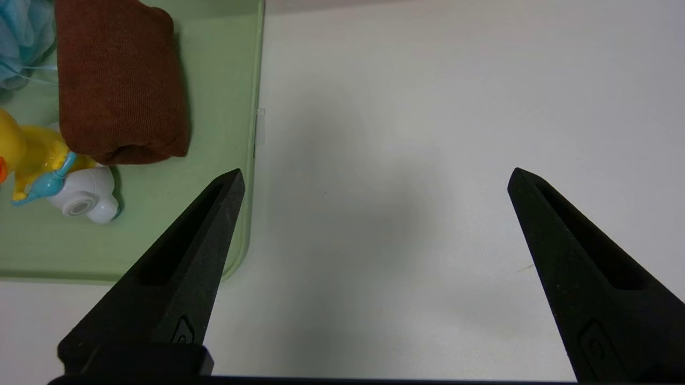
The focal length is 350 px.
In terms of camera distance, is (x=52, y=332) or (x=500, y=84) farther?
(x=52, y=332)

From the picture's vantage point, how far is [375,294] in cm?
24.2

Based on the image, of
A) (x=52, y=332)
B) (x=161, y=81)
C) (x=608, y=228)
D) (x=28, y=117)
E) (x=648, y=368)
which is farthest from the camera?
(x=28, y=117)

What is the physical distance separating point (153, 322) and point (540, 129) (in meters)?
0.260

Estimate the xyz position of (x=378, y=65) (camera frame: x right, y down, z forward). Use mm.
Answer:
(26, -102, 273)

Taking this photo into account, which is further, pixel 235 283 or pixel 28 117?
pixel 28 117

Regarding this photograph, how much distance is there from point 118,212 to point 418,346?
252mm

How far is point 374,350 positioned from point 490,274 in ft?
0.307

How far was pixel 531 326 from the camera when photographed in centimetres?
22.3

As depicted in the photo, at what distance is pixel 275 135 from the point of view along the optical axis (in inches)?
10.85

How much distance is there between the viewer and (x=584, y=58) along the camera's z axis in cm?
24.9

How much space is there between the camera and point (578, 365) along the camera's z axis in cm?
7.9

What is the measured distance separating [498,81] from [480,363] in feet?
0.648

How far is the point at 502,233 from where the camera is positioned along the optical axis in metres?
0.236

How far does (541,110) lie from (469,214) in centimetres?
9.2

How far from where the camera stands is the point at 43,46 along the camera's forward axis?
11.99 inches

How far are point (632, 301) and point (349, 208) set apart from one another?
19.5cm

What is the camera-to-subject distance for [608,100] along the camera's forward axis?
9.47 inches

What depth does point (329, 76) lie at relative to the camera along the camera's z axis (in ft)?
0.910

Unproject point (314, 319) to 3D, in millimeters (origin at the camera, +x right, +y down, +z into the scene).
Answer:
(-22, 88, 245)

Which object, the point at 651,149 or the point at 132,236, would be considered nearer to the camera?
the point at 651,149

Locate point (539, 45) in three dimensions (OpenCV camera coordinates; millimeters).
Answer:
(144, -110, 255)

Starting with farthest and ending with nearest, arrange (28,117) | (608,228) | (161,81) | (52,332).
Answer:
(28,117)
(52,332)
(161,81)
(608,228)
